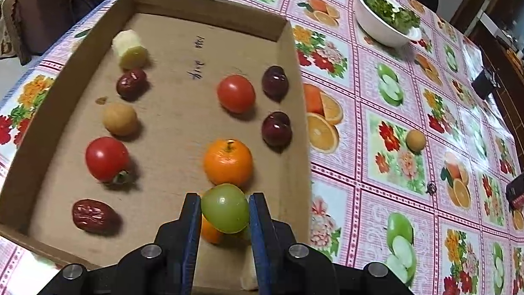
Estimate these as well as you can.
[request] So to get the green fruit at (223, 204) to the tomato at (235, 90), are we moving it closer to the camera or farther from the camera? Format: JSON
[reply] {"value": "farther"}
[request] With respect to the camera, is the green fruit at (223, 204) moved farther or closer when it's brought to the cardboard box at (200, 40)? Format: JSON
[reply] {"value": "farther"}
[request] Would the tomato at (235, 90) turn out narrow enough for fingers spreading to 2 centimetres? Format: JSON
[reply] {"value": false}
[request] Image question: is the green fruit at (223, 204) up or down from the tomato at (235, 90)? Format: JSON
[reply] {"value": "down"}
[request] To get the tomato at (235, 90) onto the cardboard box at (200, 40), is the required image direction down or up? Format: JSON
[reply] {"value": "up"}
